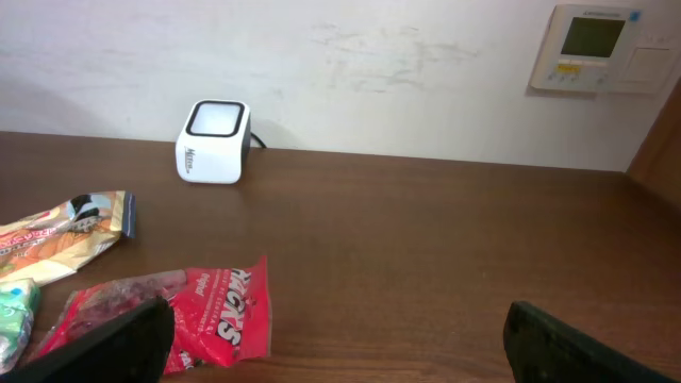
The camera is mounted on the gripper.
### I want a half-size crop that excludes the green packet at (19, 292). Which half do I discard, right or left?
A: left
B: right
A

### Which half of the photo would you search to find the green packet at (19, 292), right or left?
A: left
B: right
A

